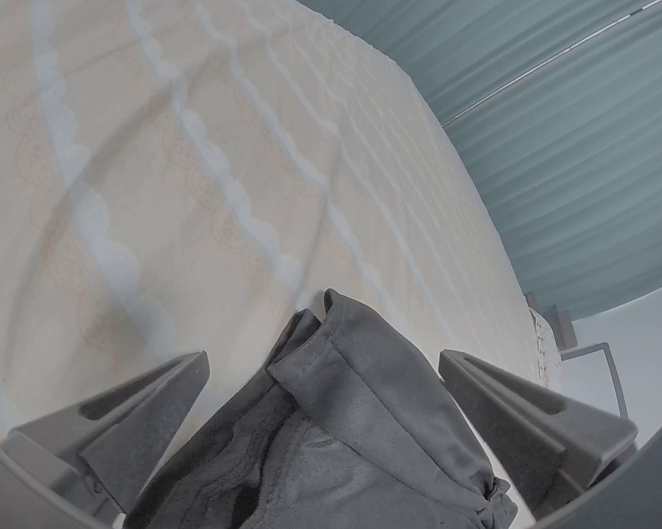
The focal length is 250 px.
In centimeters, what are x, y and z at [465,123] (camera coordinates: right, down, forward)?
(79.3, -79.2, 121.4)

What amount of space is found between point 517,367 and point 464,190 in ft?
1.92

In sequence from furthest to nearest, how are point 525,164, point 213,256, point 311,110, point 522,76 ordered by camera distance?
point 525,164 > point 522,76 > point 311,110 > point 213,256

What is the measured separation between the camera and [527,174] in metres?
1.20

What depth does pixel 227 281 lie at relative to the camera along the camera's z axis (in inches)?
4.98

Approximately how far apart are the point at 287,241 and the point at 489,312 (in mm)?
523

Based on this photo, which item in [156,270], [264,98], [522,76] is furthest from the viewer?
[522,76]

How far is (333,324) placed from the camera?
150mm

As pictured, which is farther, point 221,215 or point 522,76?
point 522,76

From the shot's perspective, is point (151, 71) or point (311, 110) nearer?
point (151, 71)

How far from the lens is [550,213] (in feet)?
4.08

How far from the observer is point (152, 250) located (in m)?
0.10

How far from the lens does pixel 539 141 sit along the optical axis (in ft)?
3.53

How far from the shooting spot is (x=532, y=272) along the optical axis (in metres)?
1.49

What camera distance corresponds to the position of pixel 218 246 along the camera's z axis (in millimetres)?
128

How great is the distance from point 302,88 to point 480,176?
1.47 metres

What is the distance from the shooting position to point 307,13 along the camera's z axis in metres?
0.33

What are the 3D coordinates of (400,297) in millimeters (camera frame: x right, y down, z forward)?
(68, 34, 247)

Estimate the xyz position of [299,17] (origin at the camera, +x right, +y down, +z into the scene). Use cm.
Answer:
(-5.0, -40.9, 29.9)

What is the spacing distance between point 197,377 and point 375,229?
8.07 inches

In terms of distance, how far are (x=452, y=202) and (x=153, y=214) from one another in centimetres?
60.3

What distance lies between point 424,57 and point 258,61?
4.820 feet

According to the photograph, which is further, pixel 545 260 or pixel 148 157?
pixel 545 260
